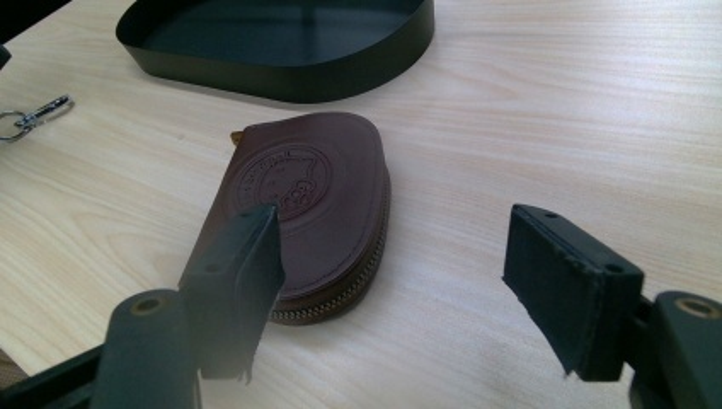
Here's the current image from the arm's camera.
From this vantage point, how far off is point 412,190?
(A) 3.6 in
(B) 7.4 in
Answer:
B
From this vantage point, how far off is the brown zip pouch at 307,208?
(A) 3.5 in
(B) 11.6 in
(C) 6.3 in
Answer:
C
From this vantage point, how far off is point 554,391?
(A) 5.0 in
(B) 8.8 in
Answer:
A
From this vantage point, how far off is point 353,230?
(A) 5.9 in
(B) 11.4 in
Answer:
A
From this vantage point, how far off is point 283,183?
(A) 6.8 in
(B) 14.1 in
(C) 3.3 in
(D) 29.3 in
Answer:
A
